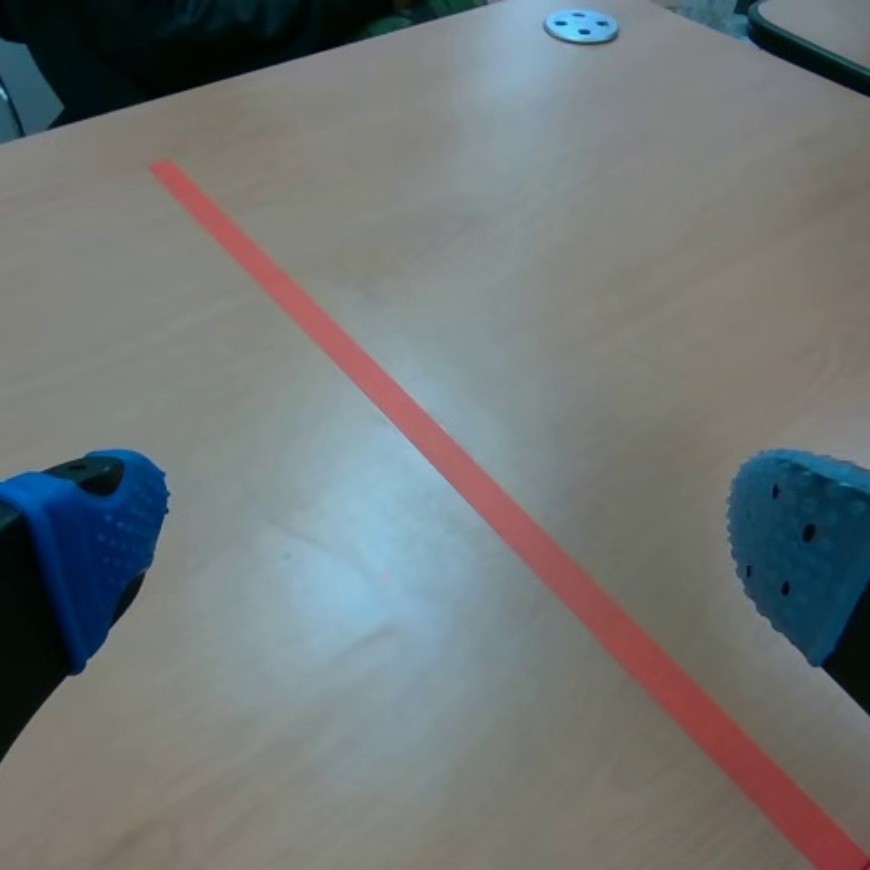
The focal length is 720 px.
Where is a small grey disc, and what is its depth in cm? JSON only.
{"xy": [573, 26], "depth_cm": 69.1}
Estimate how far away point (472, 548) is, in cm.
34.0
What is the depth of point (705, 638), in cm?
31.5
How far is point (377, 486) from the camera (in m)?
0.359
